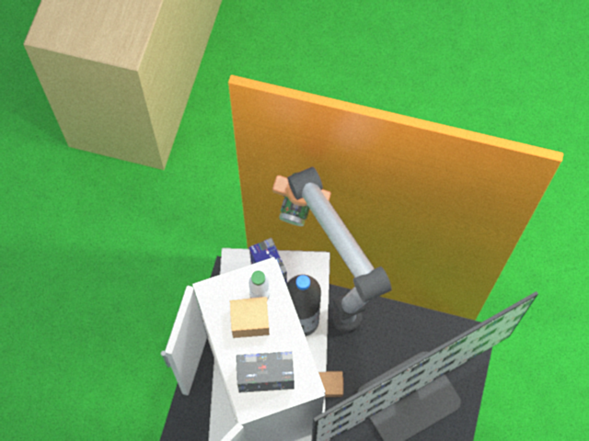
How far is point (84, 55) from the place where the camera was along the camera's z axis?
3161mm

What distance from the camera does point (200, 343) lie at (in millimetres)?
2692

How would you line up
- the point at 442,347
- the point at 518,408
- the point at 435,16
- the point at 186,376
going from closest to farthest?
the point at 442,347, the point at 186,376, the point at 518,408, the point at 435,16

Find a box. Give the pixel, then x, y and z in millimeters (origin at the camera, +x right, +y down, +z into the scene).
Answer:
(331, 383), at (92, 402, 2706)

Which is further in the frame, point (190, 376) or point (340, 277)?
point (340, 277)

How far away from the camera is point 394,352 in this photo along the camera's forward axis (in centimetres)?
276.4

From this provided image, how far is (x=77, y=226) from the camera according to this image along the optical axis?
3713mm

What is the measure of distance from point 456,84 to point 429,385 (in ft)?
4.942

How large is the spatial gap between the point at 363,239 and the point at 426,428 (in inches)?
26.23

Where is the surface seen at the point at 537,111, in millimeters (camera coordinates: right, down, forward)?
(857, -384, 3874)

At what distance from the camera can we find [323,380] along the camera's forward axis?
2.708 meters

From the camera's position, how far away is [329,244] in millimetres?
3276

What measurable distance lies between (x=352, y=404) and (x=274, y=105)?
70.6cm

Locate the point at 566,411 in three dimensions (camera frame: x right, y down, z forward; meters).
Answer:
(0.860, 0.604, 3.482)

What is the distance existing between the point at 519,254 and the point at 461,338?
4.586 feet

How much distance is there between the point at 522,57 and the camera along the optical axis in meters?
3.954

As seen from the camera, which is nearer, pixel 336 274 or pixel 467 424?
pixel 467 424

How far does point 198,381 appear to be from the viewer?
8.975 ft
